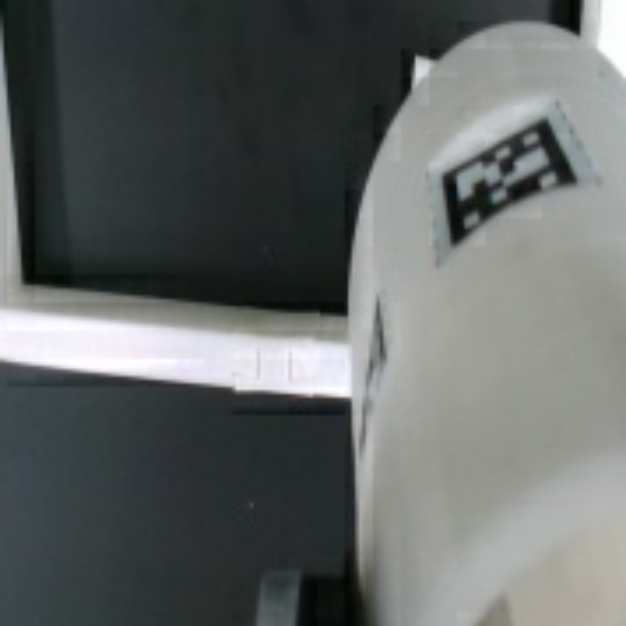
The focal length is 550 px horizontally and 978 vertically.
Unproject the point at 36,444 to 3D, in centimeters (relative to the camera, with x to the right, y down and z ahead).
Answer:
(-19.5, 5.3, 40.9)

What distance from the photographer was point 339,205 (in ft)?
1.15

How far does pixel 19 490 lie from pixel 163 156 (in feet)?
0.60

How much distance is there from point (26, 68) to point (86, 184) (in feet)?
0.17

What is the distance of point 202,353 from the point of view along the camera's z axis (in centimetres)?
34.8

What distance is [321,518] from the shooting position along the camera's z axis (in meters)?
0.39

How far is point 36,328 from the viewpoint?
36.0 centimetres

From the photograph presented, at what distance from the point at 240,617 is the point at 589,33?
31.8 cm

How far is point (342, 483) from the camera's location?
1.261 feet

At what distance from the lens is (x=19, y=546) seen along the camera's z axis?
42.6 cm

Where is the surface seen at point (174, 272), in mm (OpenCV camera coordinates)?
(-91, -15, 373)

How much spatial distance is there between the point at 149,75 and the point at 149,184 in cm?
3.8

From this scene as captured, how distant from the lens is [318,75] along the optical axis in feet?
1.11

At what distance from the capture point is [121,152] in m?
0.36

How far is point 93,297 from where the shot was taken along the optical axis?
0.38 meters

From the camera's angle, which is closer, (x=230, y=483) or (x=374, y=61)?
(x=374, y=61)

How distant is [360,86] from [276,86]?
0.05 meters

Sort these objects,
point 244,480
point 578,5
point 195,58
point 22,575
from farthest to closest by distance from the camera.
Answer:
point 22,575 > point 244,480 > point 195,58 > point 578,5

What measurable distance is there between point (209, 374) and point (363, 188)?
0.12 metres

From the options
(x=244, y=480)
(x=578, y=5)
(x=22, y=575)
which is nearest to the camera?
(x=578, y=5)

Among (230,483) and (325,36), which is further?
(230,483)

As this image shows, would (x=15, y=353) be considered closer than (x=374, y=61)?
No

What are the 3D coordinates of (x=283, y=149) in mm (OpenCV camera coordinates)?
(-19, -58, 350)
